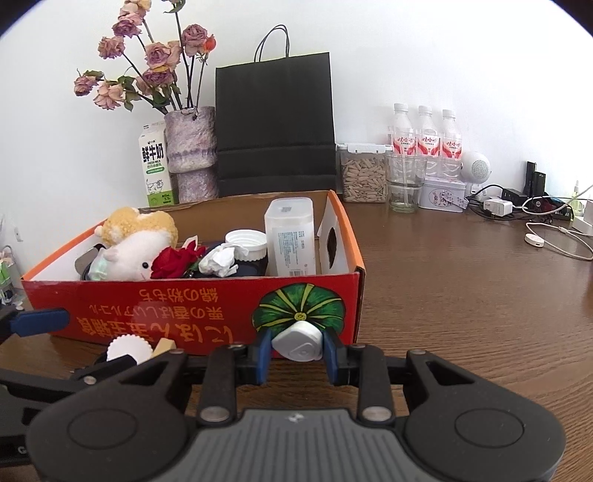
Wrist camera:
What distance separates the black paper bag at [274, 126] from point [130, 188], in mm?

Just about 517 mm.

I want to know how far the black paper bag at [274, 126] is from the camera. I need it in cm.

Its depth is about 50.5 cm.

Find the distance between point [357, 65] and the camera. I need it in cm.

Around 50.3 cm.

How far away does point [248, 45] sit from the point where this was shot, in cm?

Its depth is about 50.1 cm.

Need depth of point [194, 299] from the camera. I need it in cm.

About 16.4 cm.

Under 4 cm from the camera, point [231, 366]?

no

